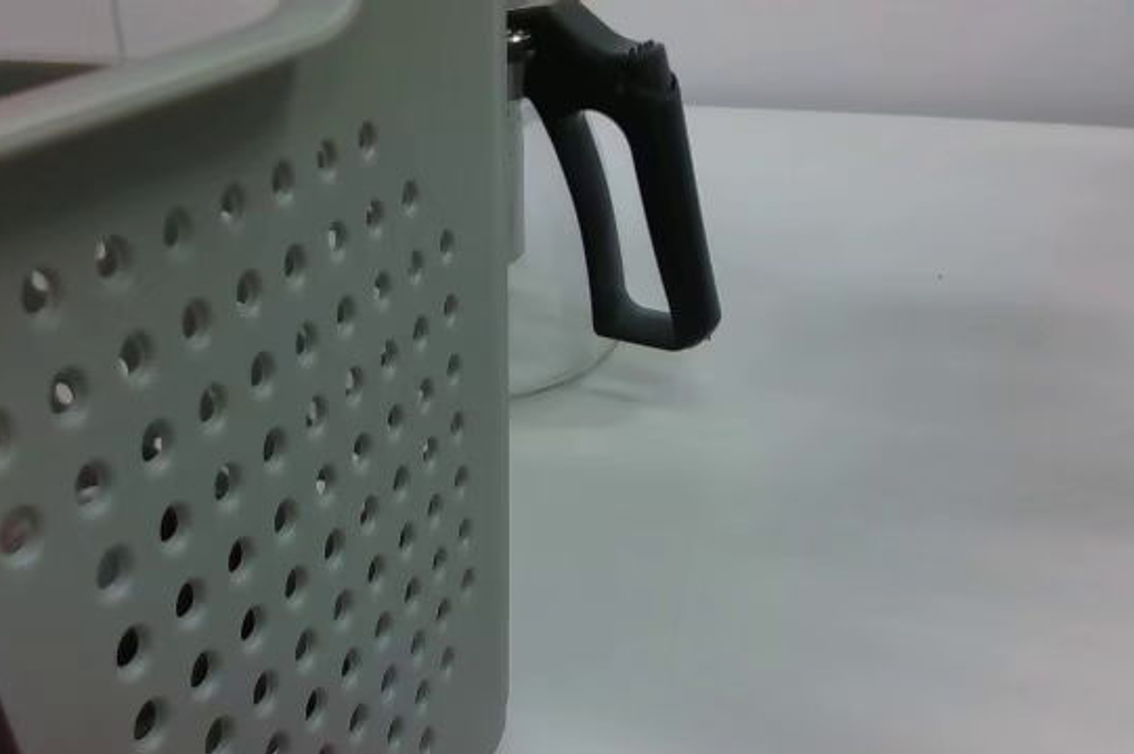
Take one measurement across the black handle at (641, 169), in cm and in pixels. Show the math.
Physical size ≈ 3.8 cm
Opposite edges: (571, 186), (690, 159)
Apparent size = √((690 − 571)² + (186 − 159)²) = 122 px
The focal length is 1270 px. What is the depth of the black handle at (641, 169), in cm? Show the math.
Depth = focal length × physical size / apparent size = 1270 × 3.8 / 122 = 39.6 cm
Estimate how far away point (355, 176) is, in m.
0.166
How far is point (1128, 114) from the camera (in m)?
0.688
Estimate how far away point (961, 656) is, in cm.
29.7
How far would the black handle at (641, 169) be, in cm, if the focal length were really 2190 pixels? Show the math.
Depth = focal length × physical size / apparent size = 2190 × 3.8 / 122 = 68.2 cm
